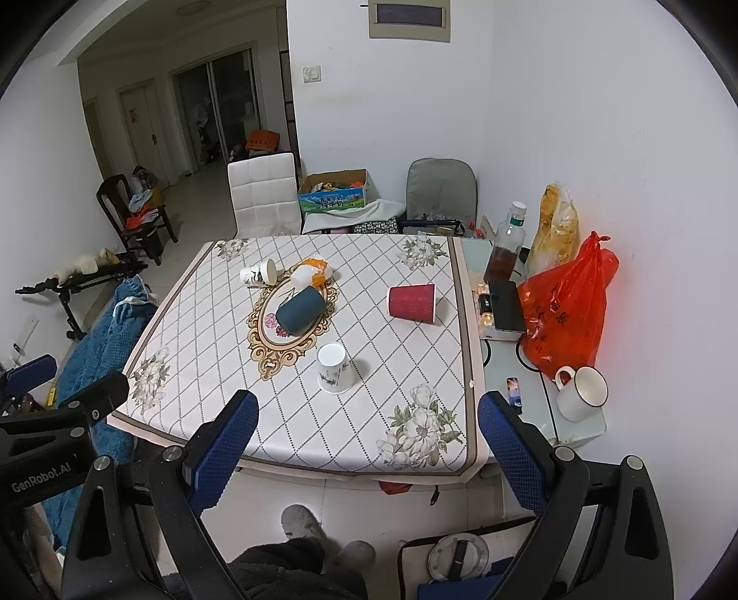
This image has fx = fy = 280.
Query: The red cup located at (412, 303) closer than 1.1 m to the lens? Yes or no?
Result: yes
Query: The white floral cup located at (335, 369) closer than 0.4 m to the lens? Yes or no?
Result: no
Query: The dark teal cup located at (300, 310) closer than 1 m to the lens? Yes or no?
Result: yes
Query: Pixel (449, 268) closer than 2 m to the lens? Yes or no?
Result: yes
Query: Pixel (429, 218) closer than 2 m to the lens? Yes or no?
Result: yes
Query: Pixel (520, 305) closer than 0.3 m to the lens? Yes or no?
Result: no
